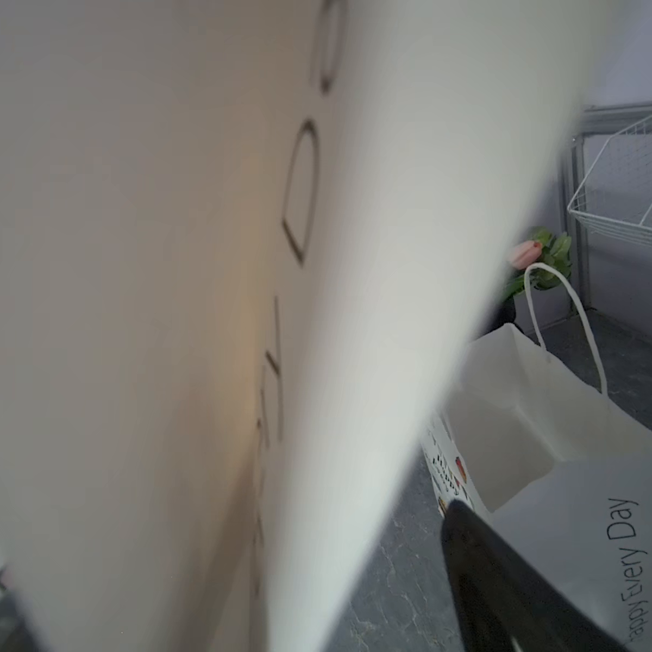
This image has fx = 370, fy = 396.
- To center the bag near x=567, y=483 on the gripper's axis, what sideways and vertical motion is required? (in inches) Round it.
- right: 9 in, then down: 6 in
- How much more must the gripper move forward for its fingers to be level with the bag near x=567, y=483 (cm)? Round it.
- 14 cm
